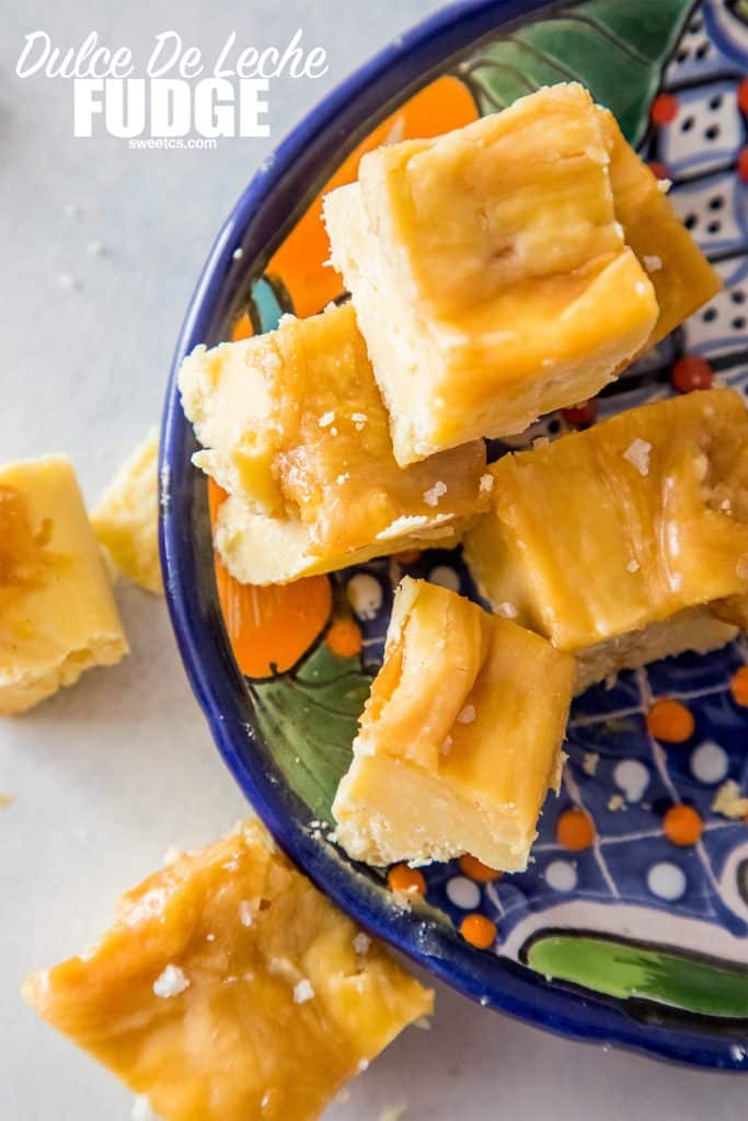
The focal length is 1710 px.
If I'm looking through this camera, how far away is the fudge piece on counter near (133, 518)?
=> 22.6 centimetres
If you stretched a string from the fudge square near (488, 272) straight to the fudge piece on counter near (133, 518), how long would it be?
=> 7.0 centimetres
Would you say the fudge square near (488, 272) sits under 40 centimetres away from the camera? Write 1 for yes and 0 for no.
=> 1
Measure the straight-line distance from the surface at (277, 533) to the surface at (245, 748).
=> 2.8 centimetres
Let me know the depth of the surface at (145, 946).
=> 20.6 centimetres
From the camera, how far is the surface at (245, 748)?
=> 20.8 centimetres
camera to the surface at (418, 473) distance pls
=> 19.4 centimetres
